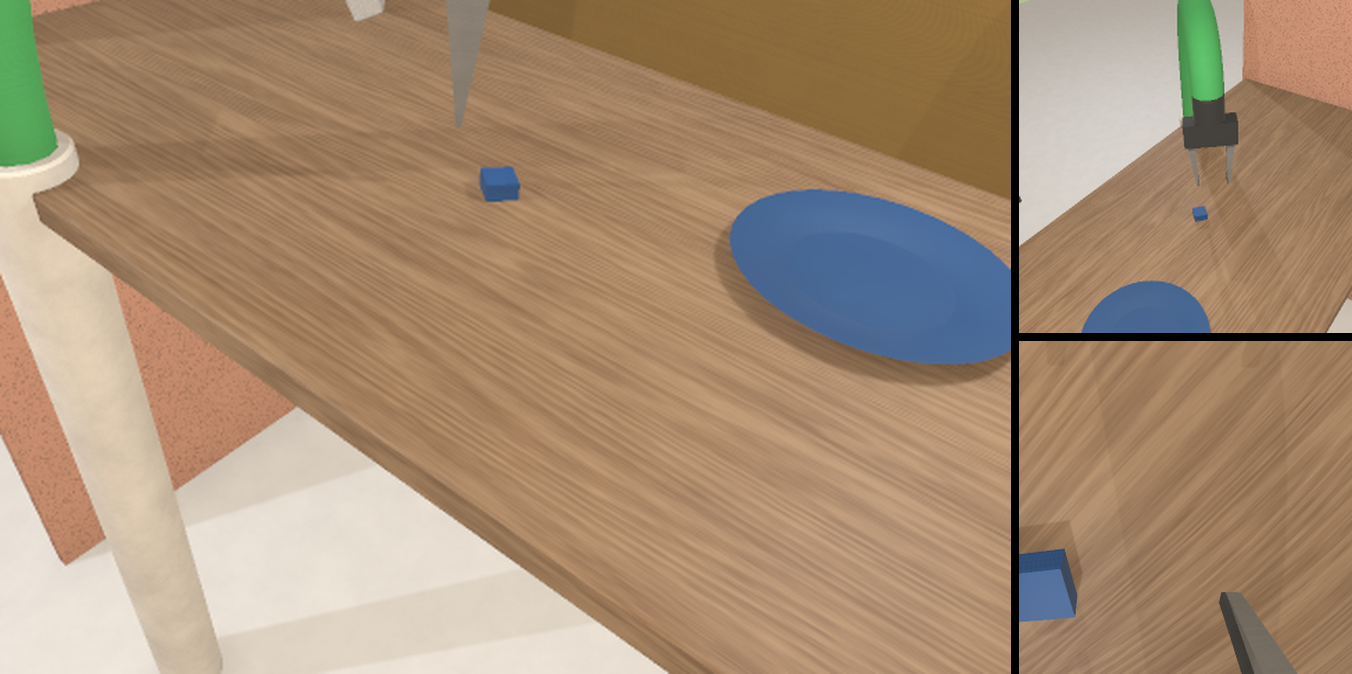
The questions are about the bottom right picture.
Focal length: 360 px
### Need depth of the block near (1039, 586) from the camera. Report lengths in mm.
153

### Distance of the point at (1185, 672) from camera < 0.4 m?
Yep.

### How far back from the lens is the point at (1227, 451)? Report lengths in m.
0.160

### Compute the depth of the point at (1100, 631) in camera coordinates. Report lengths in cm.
19.4

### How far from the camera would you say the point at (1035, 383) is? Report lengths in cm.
13.1

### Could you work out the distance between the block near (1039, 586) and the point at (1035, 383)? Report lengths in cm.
9.0

